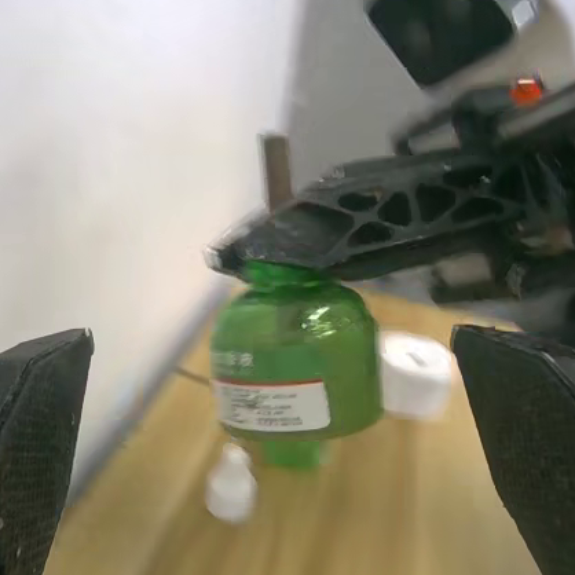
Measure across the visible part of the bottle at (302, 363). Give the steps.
Actual size ~ 4.4 cm
Edges: (210, 370), (378, 359)
Apparent size = sqrt((378 - 210)**2 + (370 - 359)**2) = 168 px
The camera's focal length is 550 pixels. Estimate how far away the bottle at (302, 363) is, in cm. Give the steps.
Distance = focal length * actual size / apparent size = 550 * 4.4 / 168 = 14.4 cm
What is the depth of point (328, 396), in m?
0.134
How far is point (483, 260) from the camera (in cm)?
15.7
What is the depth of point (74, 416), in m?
0.093
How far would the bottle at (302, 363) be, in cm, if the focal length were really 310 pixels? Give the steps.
Distance = focal length * actual size / apparent size = 310 * 4.4 / 168 = 8.1 cm
